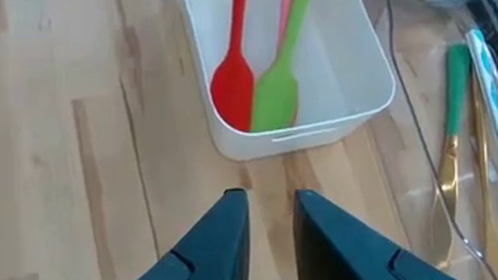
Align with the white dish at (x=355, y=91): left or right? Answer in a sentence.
The white dish at (x=355, y=91) is positioned to the gripper's right.
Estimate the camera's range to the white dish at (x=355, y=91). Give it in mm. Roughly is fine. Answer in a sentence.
Seen from the camera, the white dish at (x=355, y=91) lies at a depth of 412 mm.
